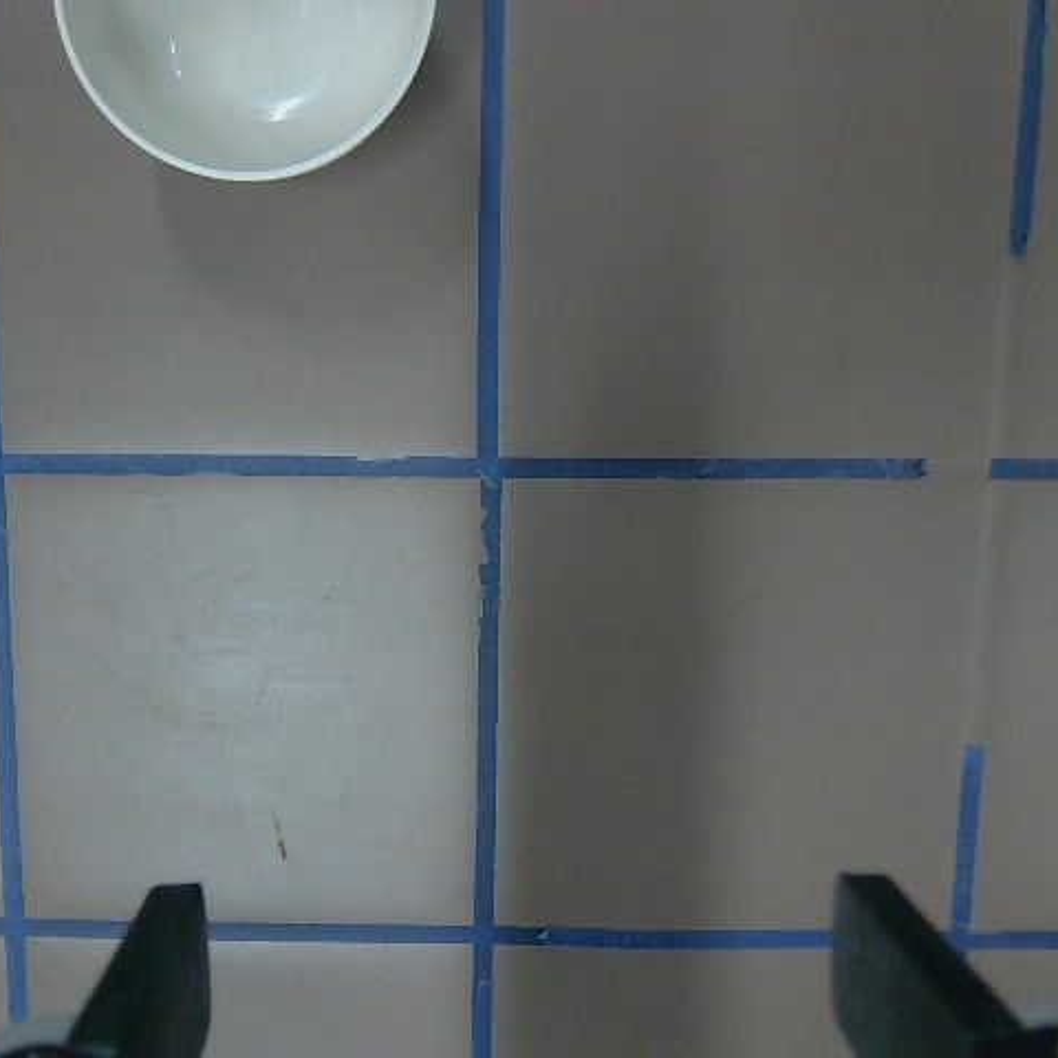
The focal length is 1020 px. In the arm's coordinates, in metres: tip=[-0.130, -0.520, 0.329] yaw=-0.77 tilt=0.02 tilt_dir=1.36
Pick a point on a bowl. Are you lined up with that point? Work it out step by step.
Bowl: pixel (234, 89)
Where the gripper would land: (472, 584)
Gap right in the image ≈ -0.105 m
Gap up in the image ≈ 0.233 m
Image right, in the arm's axes = (cos(yaw), sin(yaw)) = (cos(-0.77), sin(-0.77)) = (0.718, -0.696)
Image up, in the arm's axes = (-sin(yaw), cos(yaw)) = (0.696, 0.718)
Move = gap right · image right + gap up · image up = -0.105 · (0.718, -0.696) + 0.233 · (0.696, 0.718) = (0.087, 0.240) m
Goal = tip + move = (-0.130, -0.520) + (0.087, 0.240) = (-0.043, -0.280) m
Length of the move = √(0.087² + 0.240²) = 0.255 m
Lined up (within 0.02 m)? 0.255 ≥ 0.02, so no
